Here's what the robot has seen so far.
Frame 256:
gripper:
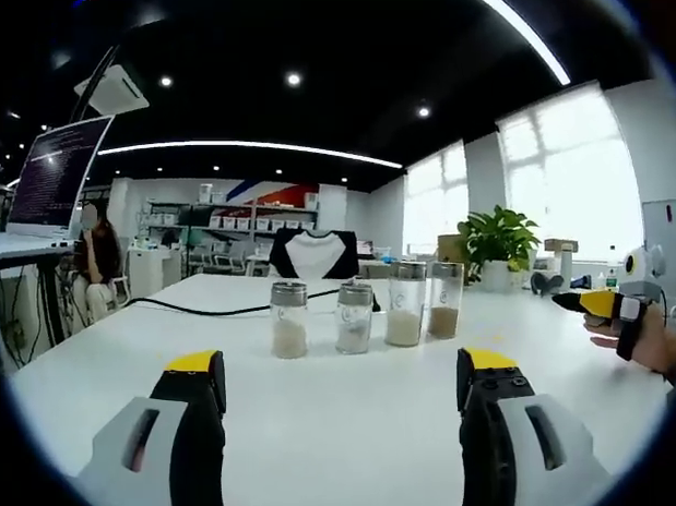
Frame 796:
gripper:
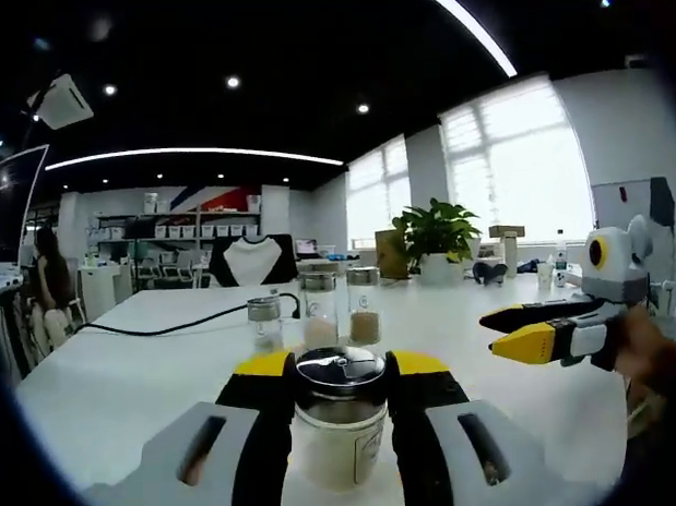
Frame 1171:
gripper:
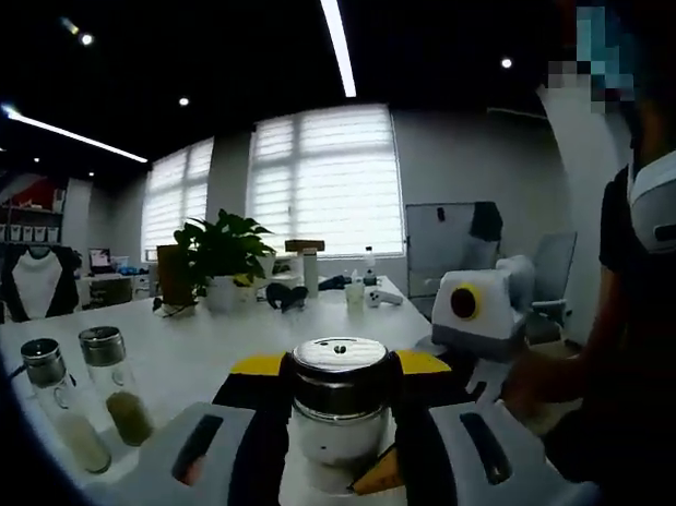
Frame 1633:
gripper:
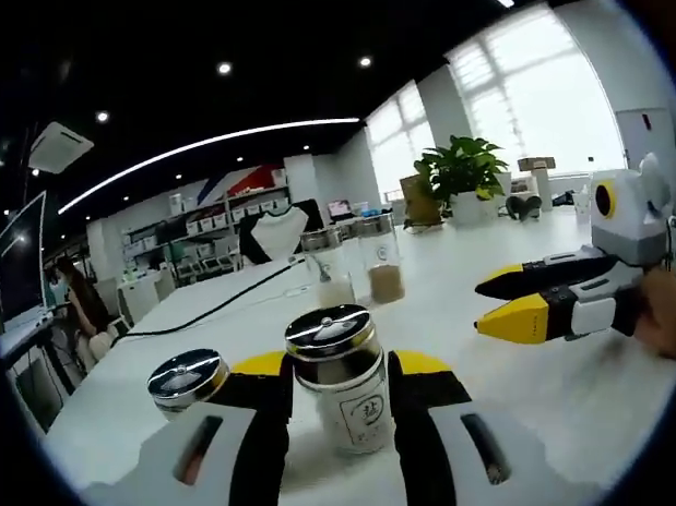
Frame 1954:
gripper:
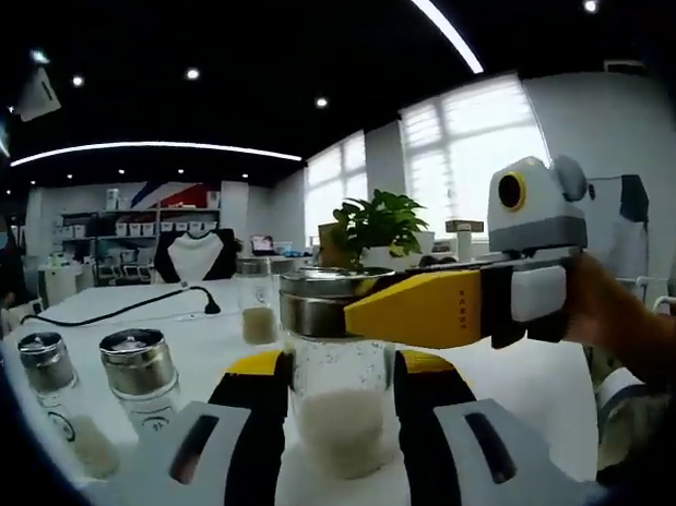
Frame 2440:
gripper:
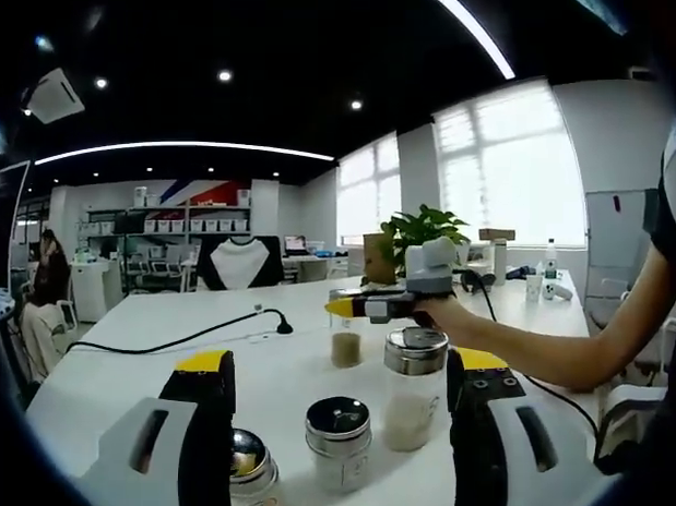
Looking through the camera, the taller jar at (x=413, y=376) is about 0.15 metres away.
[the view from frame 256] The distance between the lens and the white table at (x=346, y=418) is 0.15 metres.
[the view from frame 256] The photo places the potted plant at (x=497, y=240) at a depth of 0.78 metres.
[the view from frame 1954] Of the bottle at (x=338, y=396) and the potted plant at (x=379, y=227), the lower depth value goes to the bottle.
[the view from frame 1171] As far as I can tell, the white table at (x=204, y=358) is 0.35 metres from the camera.
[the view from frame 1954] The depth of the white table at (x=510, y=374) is 0.16 metres.
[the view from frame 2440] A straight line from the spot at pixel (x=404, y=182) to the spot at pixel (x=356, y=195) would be 1.18 metres long.
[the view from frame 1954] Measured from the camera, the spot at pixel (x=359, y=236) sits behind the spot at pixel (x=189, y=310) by 0.48 metres.
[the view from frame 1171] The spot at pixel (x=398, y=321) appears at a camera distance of 0.59 metres.
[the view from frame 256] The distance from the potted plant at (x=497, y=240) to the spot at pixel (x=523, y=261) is 0.16 metres.
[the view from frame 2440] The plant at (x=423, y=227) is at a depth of 0.92 metres.
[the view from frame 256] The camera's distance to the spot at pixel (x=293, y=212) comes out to 5.13 metres.
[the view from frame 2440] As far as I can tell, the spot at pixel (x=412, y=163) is 2.84 metres from the camera.
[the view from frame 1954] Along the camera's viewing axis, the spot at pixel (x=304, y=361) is 0.09 metres out.
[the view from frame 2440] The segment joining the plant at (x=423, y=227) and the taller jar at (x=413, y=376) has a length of 0.84 metres.
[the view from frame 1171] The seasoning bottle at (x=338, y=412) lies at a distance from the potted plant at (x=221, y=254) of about 0.78 metres.
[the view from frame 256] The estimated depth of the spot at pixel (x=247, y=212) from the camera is 4.92 metres.
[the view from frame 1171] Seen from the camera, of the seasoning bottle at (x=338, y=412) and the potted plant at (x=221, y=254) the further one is the potted plant.
